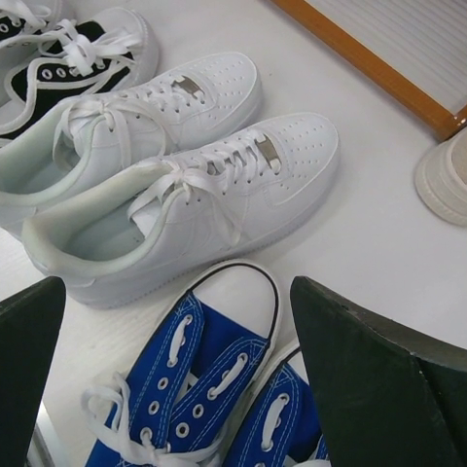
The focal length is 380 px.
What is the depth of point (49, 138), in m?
0.305
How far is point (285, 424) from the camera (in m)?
0.260
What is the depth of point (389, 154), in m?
0.377
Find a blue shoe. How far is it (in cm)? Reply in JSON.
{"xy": [210, 345], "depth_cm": 28.6}
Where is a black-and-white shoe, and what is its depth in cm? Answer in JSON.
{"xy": [104, 53], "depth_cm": 35.9}
